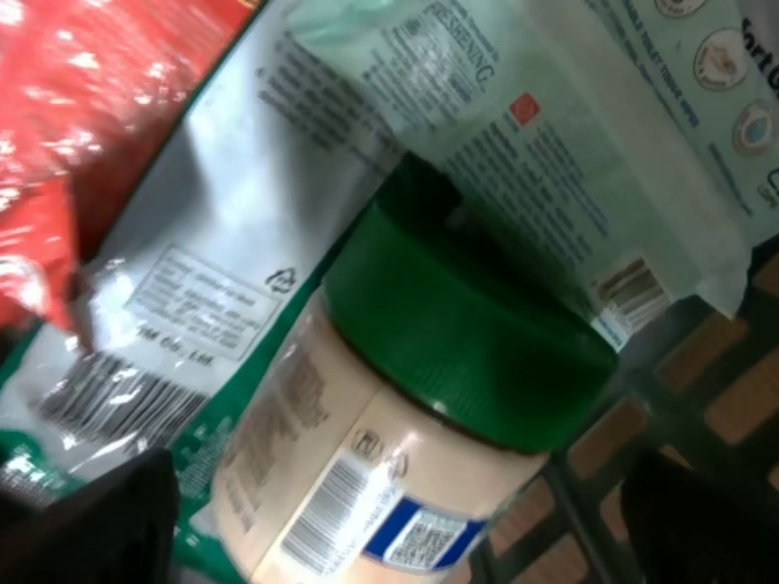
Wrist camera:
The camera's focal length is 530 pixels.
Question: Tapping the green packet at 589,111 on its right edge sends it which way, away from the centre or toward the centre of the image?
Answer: toward the centre

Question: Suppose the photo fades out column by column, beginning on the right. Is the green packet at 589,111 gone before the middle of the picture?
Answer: yes

